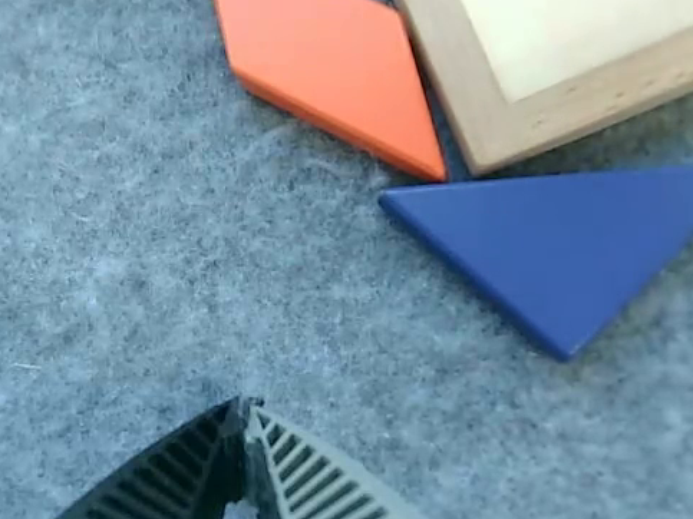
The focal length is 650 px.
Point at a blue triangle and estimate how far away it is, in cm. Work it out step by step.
Position in the image: (574, 247)
Endpoints: (553, 176), (566, 359)
Span in the image = sqrt((566 - 553)**2 + (359 - 176)**2) = 183 px
Real span ~ 3.4 cm
Depth = focal length * real span / span in the image = 650 * 3.4 / 183 = 12.1 cm
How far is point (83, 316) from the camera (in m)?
0.145
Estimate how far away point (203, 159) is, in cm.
14.2
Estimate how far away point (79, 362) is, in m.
0.144
